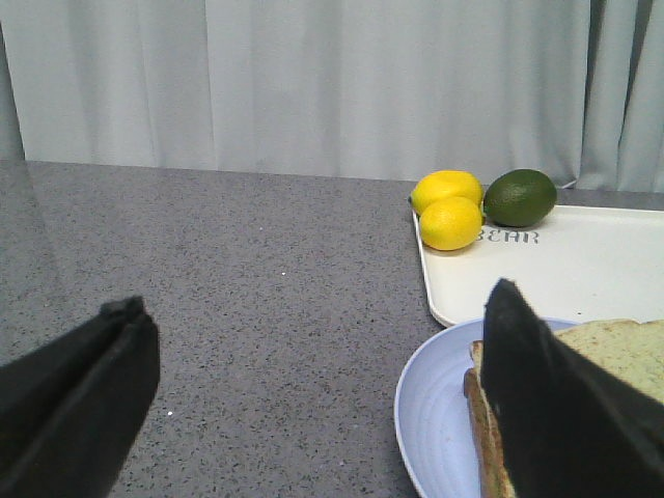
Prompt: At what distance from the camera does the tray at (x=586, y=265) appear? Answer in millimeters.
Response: 541

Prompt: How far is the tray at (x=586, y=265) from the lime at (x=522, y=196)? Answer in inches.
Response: 3.9

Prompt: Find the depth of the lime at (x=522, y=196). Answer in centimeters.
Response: 57.9

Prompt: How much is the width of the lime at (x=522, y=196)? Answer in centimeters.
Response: 7.9

